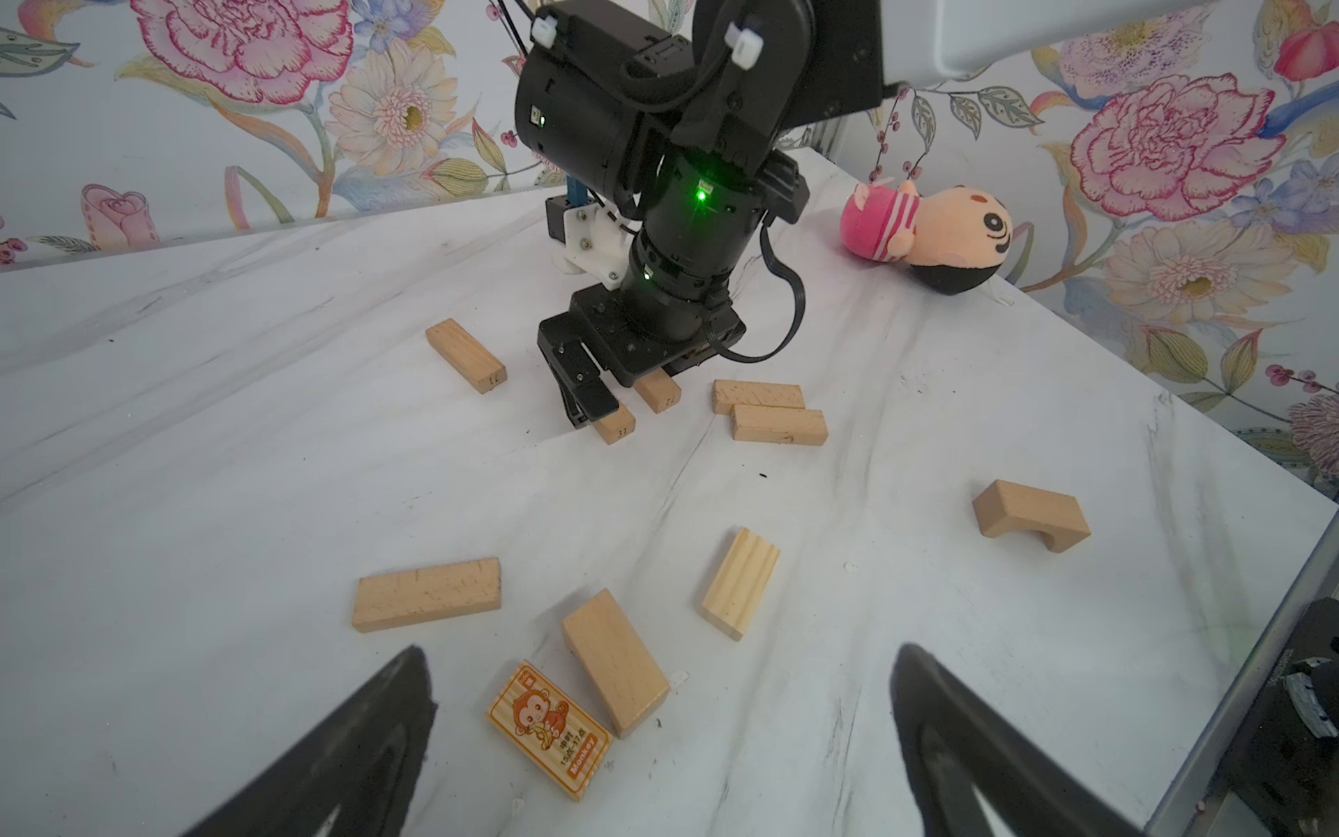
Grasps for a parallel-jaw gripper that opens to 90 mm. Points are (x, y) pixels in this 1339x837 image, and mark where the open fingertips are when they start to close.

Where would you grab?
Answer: [[442, 383], [492, 342]]

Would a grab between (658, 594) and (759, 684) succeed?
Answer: No

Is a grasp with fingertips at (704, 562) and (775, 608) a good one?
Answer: Yes

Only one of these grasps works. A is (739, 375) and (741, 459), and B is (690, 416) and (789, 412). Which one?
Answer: A

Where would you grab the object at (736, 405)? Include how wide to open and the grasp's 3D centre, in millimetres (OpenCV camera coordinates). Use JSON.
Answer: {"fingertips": [[757, 377], [771, 459]], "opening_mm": 83, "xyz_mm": [84, 7, 394]}

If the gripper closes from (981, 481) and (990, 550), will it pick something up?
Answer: Yes

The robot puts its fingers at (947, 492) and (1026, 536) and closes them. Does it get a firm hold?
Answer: No

